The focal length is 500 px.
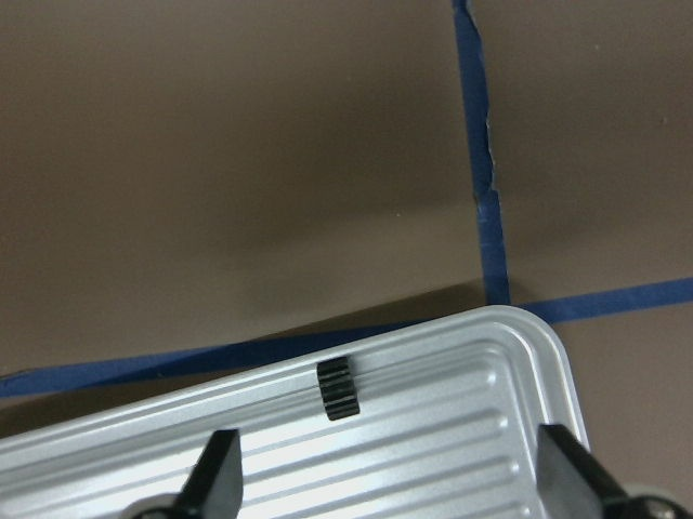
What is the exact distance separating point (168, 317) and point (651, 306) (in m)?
0.196

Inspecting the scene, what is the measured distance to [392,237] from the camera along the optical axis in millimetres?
201

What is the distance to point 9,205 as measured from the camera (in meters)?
0.196

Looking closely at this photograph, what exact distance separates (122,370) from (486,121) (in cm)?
17.5

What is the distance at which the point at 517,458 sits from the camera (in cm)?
20.5

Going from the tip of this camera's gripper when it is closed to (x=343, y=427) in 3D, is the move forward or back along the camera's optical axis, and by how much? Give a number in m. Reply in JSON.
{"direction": "forward", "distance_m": 0.041}

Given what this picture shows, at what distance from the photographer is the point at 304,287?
0.201m

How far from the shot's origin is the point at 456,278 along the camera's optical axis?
0.203 m

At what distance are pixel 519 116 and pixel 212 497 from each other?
0.173 metres

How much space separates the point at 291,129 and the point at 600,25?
0.130 metres

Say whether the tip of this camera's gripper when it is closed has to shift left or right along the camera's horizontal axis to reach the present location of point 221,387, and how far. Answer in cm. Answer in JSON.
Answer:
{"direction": "left", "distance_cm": 6.0}

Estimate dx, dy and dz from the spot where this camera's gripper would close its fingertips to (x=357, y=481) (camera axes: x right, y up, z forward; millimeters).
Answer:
(-8, -32, 43)

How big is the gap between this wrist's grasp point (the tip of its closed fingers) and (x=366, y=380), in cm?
4.2

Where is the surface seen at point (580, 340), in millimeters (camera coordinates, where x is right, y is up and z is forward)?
(95, -33, 206)

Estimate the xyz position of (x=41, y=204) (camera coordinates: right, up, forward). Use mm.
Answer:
(-120, 21, 196)

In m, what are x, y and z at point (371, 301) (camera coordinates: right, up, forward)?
(0.009, -0.017, 0.202)

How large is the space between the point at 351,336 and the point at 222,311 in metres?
0.052

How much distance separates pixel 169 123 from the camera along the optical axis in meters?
0.197

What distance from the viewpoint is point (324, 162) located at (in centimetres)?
19.9

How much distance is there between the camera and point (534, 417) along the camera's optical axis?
0.671ft

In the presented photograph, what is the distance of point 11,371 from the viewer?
19.8 centimetres

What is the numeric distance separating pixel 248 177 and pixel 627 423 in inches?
7.29
